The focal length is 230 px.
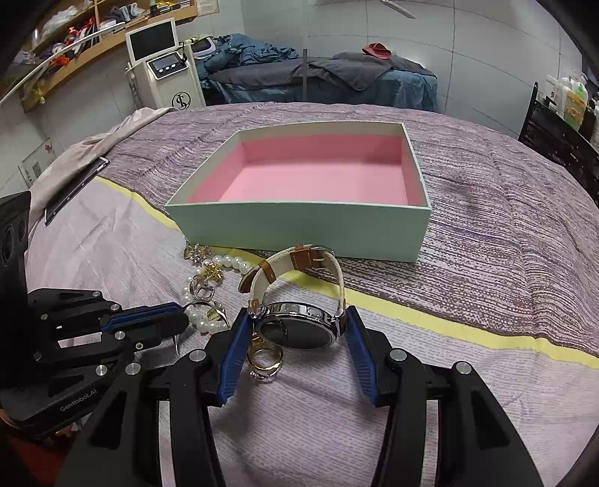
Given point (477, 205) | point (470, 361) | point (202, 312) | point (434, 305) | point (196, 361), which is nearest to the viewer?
point (196, 361)

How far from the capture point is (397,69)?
25.39 inches

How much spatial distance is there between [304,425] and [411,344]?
74mm

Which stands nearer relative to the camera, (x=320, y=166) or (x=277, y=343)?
(x=277, y=343)

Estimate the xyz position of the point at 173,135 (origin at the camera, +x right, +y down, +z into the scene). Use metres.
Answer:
(-0.283, -0.246, 0.422)

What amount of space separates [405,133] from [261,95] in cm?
118.7

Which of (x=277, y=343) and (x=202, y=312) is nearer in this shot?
(x=277, y=343)

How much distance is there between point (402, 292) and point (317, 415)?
0.296 feet

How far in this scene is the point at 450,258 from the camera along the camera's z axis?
144 mm

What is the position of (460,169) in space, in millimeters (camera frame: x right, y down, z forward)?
(188, -89, 212)

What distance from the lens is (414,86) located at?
680mm

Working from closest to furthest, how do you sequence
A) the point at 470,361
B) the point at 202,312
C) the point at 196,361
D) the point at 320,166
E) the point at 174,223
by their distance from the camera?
the point at 196,361 → the point at 470,361 → the point at 202,312 → the point at 174,223 → the point at 320,166

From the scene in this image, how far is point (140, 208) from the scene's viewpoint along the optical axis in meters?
0.245

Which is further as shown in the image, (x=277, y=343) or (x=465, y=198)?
(x=465, y=198)

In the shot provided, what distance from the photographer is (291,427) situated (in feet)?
0.291

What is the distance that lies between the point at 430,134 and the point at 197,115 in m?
0.543

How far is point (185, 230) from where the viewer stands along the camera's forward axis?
0.614 feet

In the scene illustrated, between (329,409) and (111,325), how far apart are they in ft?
0.430

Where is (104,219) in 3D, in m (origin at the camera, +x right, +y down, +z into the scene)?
(-0.289, -0.040, 0.249)

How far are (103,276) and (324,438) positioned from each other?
254 millimetres

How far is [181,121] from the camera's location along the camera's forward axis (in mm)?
491

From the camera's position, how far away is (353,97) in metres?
0.715

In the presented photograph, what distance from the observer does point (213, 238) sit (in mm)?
184
